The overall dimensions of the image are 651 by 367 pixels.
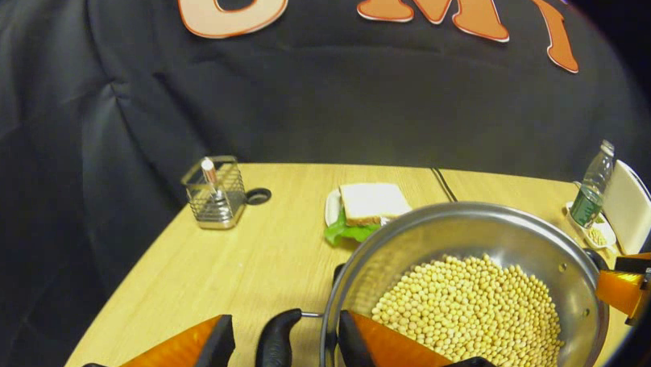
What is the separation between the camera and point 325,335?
118 mm

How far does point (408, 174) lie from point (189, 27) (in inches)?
24.05

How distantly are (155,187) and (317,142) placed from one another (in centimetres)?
46.9

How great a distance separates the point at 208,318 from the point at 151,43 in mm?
670

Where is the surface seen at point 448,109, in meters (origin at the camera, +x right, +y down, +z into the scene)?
(0.268, -0.181, 0.480)

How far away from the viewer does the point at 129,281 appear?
264mm

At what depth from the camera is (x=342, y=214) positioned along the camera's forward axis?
365 mm

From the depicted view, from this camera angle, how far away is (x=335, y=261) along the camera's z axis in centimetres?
32.6

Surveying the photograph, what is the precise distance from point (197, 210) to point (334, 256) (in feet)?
0.77

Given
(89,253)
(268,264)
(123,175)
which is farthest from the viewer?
(123,175)

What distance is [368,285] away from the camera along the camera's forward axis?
18.3 centimetres

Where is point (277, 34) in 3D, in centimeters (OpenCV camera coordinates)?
(-7.6, -34.1, 42.3)

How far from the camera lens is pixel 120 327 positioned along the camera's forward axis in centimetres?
19.1

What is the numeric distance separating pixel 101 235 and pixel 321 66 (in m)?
0.68

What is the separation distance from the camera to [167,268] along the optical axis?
0.30 metres

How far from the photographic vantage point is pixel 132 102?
18.98 inches

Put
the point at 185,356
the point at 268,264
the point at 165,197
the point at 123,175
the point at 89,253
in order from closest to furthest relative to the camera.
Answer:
the point at 185,356
the point at 268,264
the point at 89,253
the point at 123,175
the point at 165,197

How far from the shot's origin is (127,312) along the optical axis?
8.44 inches

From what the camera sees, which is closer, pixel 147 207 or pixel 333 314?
pixel 333 314

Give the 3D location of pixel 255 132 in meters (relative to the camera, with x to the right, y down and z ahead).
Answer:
(-0.160, -0.139, 0.577)

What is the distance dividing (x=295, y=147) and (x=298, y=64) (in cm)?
22.0

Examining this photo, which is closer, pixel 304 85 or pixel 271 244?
pixel 271 244

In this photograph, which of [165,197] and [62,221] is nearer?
[62,221]
